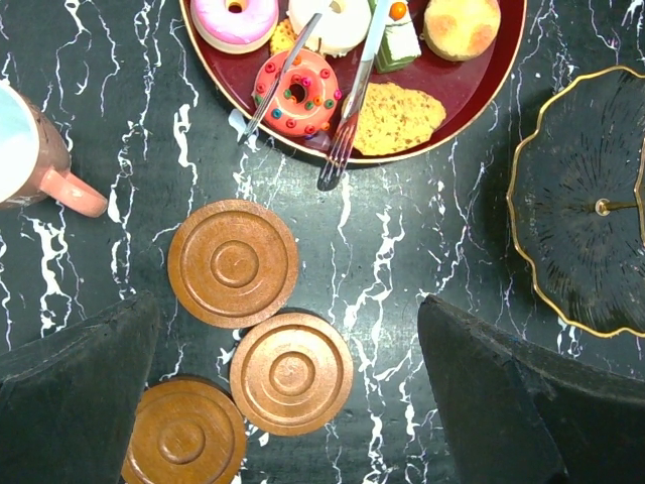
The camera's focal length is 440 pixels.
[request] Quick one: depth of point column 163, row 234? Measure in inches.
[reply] 14.2 inches.
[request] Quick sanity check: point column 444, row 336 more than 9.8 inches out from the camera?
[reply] No.
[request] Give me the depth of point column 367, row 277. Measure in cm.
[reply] 40.1 centimetres.
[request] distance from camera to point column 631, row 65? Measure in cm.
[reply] 45.4 centimetres.
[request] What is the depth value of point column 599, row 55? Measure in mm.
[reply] 446 millimetres.
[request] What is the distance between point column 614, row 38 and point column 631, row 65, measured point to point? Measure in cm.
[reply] 3.2 centimetres.
